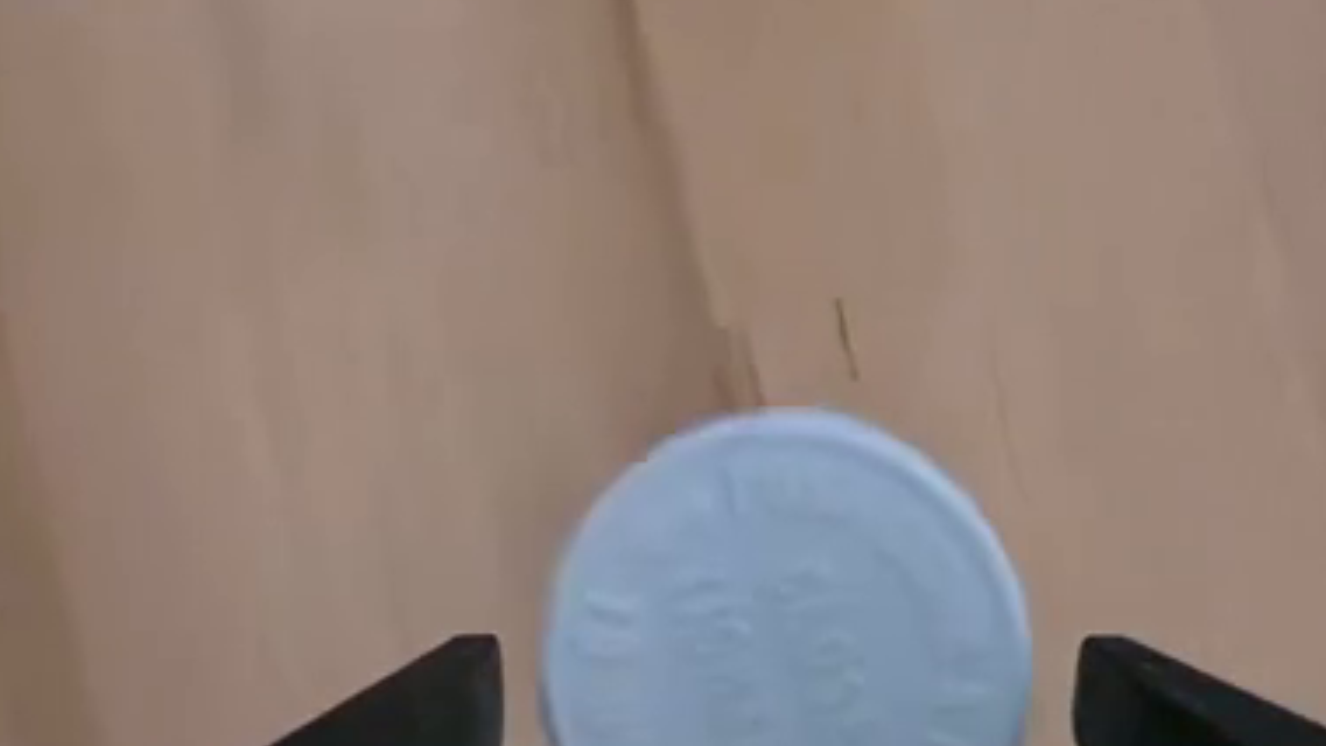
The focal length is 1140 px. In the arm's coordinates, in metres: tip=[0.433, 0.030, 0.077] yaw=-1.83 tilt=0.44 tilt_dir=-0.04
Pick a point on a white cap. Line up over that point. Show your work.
White cap: pixel (788, 660)
Going straight down, the gripper lands at: (803, 675)
Offset right in the picture ≈ -0.001 m
Offset up in the picture ≈ 0.002 m
Picture right, in the arm's axes = (cos(yaw), sin(yaw)) = (cos(-1.83), sin(-1.83)) = (-0.256, -0.967)
Picture up, in the arm's axes = (-sin(yaw), cos(yaw)) = (0.967, -0.256)
Move = offset right × picture right + offset up × picture up = -0.001 × (-0.256, -0.967) + 0.002 × (0.967, -0.256) = (0.002, 0.000) m
New position = tip + move = (0.433, 0.030) + (0.002, 0.000) = (0.435, 0.030) m
Distance to move = √(0.002² + 0.000²) = 0.002 m
Lined up before the move (within 0.02 m)? 0.002 < 0.02, so yes
